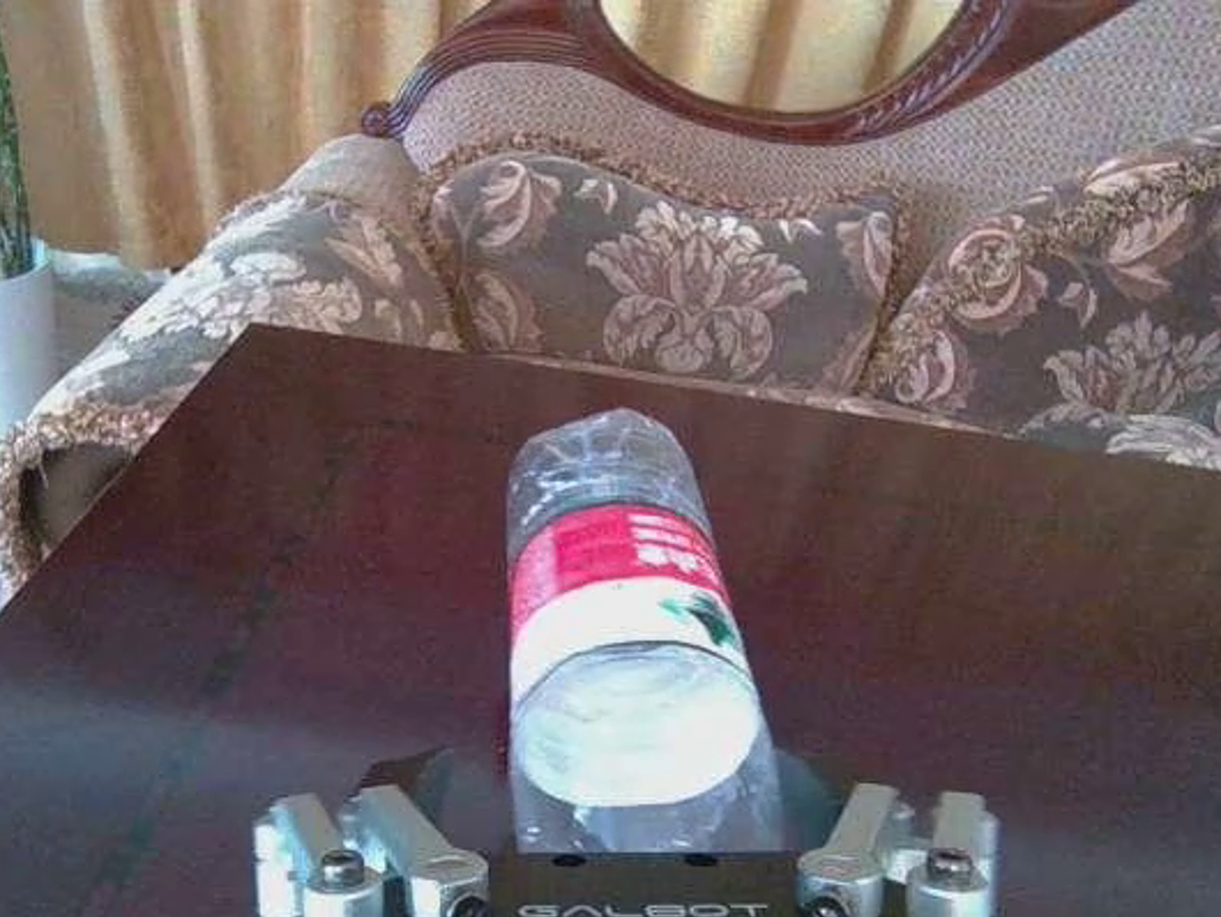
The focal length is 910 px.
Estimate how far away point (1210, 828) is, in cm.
26.7
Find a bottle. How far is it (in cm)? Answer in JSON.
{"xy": [639, 736], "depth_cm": 21.0}
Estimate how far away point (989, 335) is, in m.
1.273
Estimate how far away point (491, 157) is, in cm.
125.3
